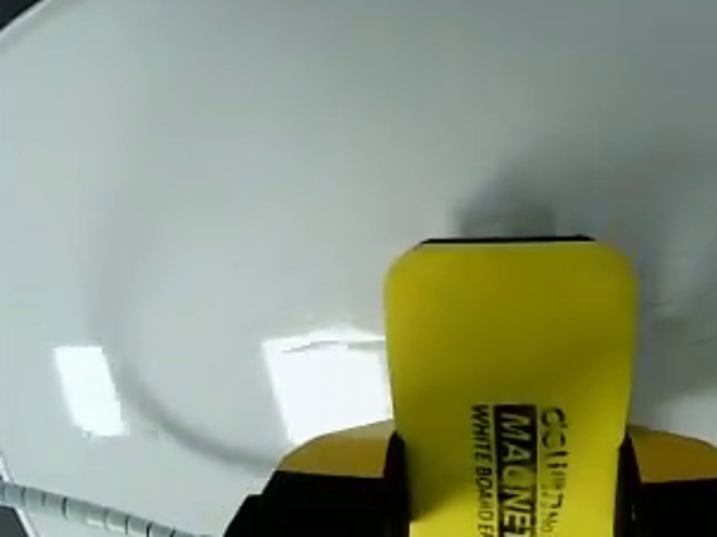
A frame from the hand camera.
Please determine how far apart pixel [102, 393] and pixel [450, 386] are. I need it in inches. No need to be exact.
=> 7
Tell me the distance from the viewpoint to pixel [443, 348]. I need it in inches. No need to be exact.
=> 3
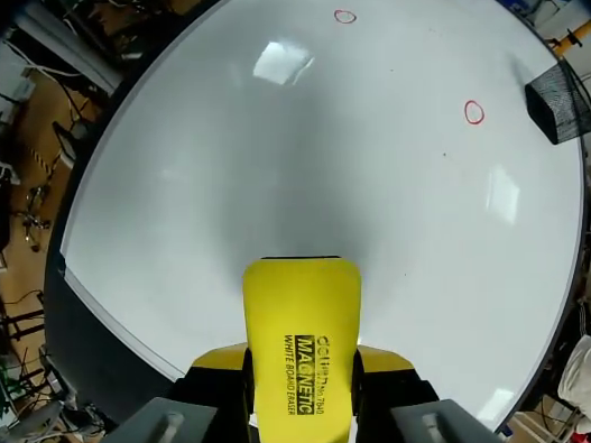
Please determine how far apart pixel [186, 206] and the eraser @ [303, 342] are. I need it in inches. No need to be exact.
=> 5
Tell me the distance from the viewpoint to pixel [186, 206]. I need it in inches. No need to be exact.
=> 6
